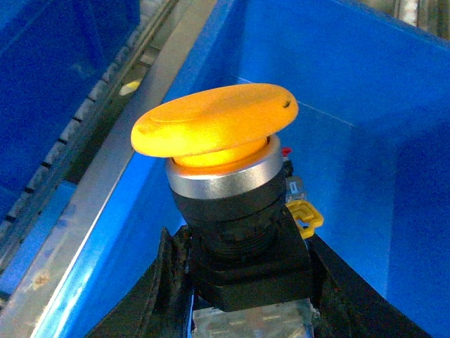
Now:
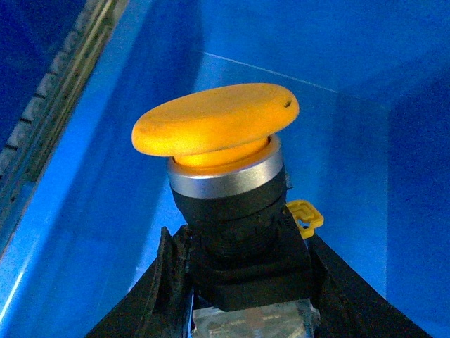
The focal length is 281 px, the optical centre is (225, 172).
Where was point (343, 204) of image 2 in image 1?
[351, 225]
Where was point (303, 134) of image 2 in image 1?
[319, 159]
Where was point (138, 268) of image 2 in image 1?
hidden
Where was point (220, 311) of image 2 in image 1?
moved
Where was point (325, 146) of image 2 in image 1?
[339, 171]
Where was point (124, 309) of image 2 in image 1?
on the gripper
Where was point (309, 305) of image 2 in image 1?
on the gripper
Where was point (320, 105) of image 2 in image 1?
[336, 135]
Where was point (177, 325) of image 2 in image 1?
on the gripper
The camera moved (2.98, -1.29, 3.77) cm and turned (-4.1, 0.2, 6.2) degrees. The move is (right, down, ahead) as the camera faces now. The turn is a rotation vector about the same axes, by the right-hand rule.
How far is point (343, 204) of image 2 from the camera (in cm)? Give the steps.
In image 1: (351, 225)
Lens distortion: small
Corrected for the turn = (351, 225) rotated by (4.1, -0.2, -6.2) degrees = (353, 191)
Parallax in y = 191 − 204 = -13 px
Pixels from centre = 191 − 172 = 19 px
Depth = (focal length × move down − pixels from centre × move ahead) ÷ parallax = (281 × (-1.29) − 19 × 3.77) ÷ (-13) = (-362.49 − 71.63) ÷ (-13) = -434.12 ÷ (-13) = 33.4 cm
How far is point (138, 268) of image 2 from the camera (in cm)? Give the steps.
In image 1: hidden, so can't triangulate
Depth ≈ 26.7 cm
